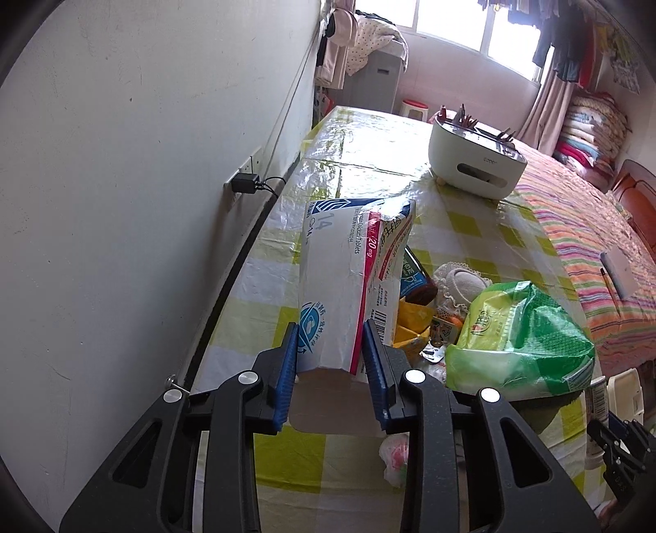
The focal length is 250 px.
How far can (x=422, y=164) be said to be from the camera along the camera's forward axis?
0.510 metres

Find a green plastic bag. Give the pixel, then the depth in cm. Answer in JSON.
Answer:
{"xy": [521, 332], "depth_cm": 13.8}

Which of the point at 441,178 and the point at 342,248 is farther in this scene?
the point at 441,178

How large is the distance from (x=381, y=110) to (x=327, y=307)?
2.116 m

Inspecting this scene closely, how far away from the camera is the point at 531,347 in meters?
0.124

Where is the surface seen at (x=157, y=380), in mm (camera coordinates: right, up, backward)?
(-343, -221, -383)

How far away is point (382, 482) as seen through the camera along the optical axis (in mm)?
142

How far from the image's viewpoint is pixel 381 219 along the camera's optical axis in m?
0.143

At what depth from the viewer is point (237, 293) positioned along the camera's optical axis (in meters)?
0.248

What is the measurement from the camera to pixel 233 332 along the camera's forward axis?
219mm

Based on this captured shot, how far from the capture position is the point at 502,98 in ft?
5.700

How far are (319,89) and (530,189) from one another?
145.8 cm

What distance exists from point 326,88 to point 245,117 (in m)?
1.422

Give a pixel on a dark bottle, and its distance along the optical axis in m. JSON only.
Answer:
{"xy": [414, 279], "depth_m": 0.228}

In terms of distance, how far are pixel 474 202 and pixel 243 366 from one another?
1.573 feet

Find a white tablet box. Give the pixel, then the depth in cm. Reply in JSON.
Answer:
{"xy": [349, 283], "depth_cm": 12.1}

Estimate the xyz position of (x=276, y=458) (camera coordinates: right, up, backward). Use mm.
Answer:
(-40, -145, -151)

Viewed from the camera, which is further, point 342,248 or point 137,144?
point 137,144

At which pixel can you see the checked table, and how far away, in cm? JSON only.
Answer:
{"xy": [463, 230], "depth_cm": 36.1}

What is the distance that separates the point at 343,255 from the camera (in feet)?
0.427

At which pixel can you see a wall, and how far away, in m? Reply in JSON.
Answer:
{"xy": [123, 164], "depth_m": 0.243}

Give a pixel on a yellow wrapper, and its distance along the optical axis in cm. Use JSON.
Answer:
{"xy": [414, 322], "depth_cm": 16.5}

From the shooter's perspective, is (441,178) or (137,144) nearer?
(137,144)
